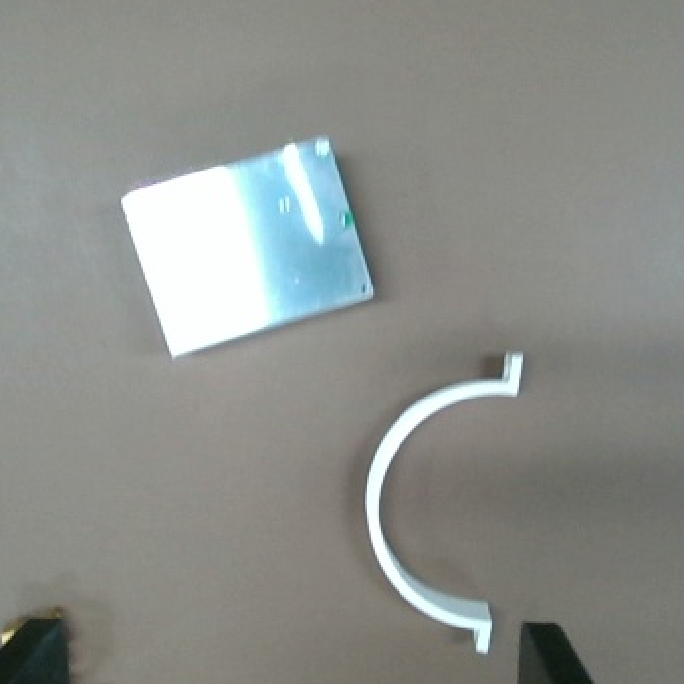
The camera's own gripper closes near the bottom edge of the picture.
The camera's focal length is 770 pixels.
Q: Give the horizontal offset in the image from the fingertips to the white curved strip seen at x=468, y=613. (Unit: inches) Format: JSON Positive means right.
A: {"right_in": 3.7}
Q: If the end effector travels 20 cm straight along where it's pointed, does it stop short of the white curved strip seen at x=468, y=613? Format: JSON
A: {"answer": true}
